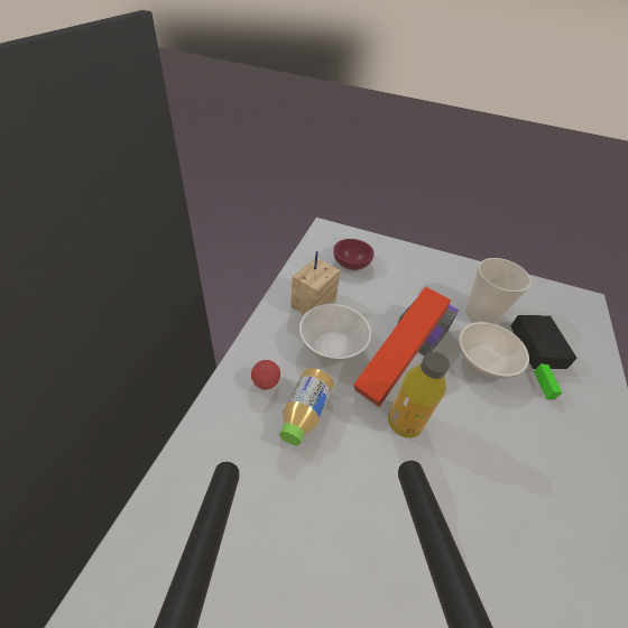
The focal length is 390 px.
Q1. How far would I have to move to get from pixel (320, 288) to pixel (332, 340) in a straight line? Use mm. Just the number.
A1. 87

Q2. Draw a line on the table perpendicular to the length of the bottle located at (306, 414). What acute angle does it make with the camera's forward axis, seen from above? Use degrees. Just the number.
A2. 68

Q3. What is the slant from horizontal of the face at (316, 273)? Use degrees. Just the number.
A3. 1

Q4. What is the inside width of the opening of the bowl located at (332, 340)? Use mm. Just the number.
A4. 105

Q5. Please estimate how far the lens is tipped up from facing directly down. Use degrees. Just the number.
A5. 43

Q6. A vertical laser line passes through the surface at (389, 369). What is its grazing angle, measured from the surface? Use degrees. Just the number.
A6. 68

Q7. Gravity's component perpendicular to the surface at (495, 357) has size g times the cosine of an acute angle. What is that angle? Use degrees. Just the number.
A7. 1

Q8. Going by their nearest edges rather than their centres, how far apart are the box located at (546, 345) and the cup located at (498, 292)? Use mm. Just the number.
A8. 18

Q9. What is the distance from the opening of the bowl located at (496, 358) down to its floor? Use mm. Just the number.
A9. 28

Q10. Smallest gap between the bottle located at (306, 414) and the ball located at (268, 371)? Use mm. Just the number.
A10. 27

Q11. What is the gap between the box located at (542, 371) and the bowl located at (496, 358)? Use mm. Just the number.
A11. 27

